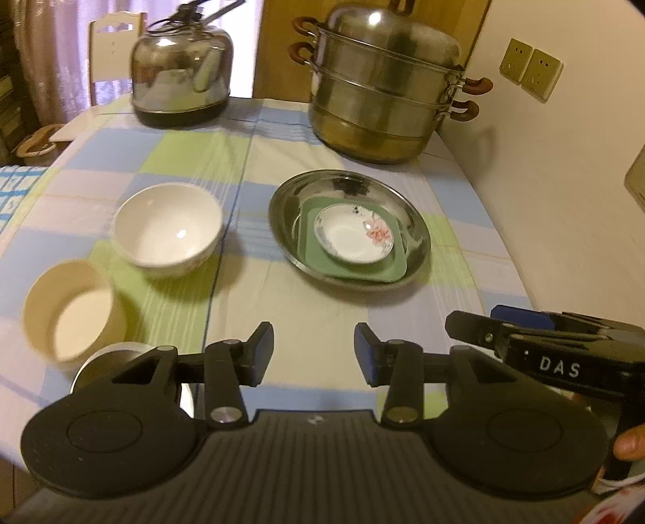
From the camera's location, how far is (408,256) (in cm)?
38.7

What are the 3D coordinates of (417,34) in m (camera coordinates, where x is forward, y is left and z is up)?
(0.356, -0.155, 0.349)

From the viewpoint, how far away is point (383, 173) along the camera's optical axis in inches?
20.99

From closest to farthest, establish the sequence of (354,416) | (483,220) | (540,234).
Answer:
1. (354,416)
2. (540,234)
3. (483,220)

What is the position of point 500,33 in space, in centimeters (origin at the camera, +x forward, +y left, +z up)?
(43.3, -40.4, 49.7)

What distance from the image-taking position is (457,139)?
2.120 feet

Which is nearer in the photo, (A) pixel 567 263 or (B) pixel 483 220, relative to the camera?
(A) pixel 567 263

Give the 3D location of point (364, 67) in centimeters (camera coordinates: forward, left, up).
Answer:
(39.9, -7.2, 29.5)

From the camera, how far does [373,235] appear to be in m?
0.397

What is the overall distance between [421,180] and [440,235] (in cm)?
14.6

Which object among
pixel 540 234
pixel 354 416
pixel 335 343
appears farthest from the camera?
pixel 540 234

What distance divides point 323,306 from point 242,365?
0.247 m

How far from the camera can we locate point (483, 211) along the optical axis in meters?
0.530

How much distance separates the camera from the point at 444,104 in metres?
0.448

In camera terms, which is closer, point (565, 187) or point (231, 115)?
point (565, 187)

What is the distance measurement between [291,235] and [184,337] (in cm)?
17.8

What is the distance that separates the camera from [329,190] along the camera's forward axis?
0.433m

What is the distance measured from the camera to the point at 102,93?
1.232m

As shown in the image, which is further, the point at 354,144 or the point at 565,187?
the point at 354,144

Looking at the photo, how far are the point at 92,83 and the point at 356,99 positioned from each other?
1.674 meters

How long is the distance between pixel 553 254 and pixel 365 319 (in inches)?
12.91

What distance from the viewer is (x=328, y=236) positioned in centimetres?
38.6

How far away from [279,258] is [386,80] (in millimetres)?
320
